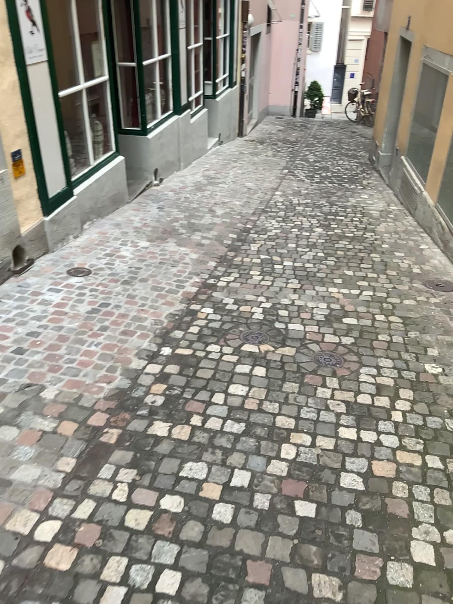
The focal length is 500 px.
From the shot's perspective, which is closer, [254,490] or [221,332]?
[254,490]

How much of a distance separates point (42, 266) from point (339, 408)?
2586mm

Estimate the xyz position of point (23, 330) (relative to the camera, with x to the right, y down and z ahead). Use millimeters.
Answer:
(-1230, 212, 3057)

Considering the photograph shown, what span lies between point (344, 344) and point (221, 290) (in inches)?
43.4

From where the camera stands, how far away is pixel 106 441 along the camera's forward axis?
2.27m

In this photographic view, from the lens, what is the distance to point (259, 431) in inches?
93.4

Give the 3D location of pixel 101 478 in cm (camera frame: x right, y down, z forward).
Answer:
(-51, 75, 206)

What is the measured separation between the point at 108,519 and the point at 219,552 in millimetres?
437

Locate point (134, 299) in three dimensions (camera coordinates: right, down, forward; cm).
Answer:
(-65, 3, 358)

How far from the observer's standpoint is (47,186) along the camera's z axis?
12.9 feet

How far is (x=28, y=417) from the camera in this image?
2369 mm

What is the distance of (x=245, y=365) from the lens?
289 centimetres

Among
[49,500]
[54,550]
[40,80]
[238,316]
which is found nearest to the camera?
[54,550]

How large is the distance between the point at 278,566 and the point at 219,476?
0.47m

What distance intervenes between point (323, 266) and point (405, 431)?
2.16m

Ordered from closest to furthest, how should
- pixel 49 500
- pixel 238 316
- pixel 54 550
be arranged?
1. pixel 54 550
2. pixel 49 500
3. pixel 238 316

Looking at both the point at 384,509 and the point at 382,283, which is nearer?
the point at 384,509

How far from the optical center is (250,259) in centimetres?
446

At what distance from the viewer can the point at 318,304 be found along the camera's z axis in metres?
3.66

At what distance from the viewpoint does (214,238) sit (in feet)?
16.1

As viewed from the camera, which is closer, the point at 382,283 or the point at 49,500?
the point at 49,500

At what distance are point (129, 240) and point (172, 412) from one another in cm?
251

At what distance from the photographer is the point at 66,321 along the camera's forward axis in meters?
3.21
